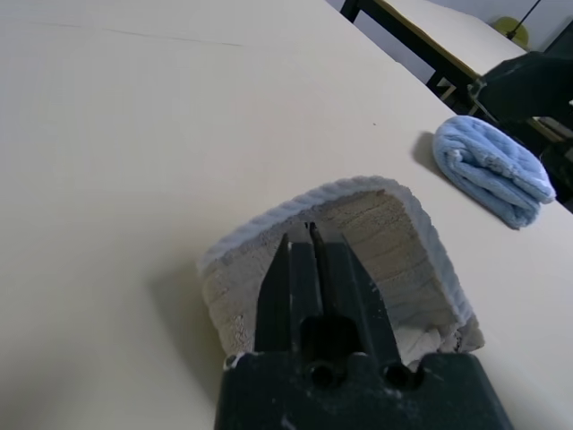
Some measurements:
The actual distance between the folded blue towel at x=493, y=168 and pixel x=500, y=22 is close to 217.5 centimeters.
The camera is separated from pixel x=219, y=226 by 25.3 centimeters.
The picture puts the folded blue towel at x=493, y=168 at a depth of 43.2 centimeters.
